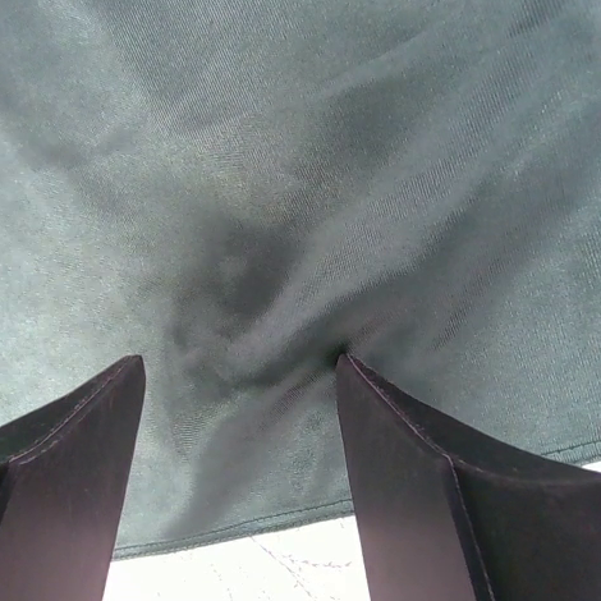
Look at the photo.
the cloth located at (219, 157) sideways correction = Left: 0.2 inches.
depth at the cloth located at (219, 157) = 5.8 inches.
